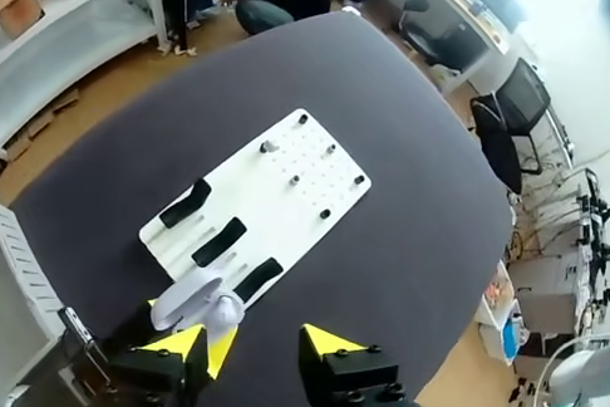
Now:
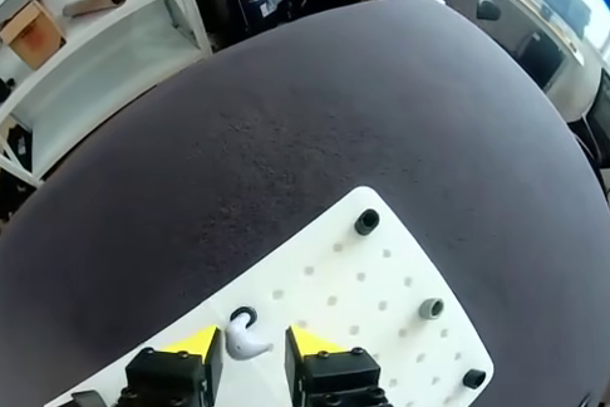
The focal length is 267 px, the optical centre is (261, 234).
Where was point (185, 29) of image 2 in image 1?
[139, 6]
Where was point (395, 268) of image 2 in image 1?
[317, 137]
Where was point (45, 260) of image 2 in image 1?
[142, 144]
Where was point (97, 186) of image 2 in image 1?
[177, 106]
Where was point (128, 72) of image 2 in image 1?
[88, 44]
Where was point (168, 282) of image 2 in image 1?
[229, 142]
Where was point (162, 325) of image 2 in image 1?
[228, 159]
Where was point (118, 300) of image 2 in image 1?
[203, 153]
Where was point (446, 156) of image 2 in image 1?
[339, 102]
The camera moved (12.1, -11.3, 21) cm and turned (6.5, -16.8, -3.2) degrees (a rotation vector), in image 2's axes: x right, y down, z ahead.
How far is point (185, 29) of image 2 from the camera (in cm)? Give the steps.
Match in image 1: (139, 6)
Lens distortion: too large to triangulate
Depth by eye ≈ 104.3 cm
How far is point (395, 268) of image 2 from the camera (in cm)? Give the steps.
Match in image 1: (317, 137)
Lens distortion: too large to triangulate
Depth by eye ≈ 13.3 cm
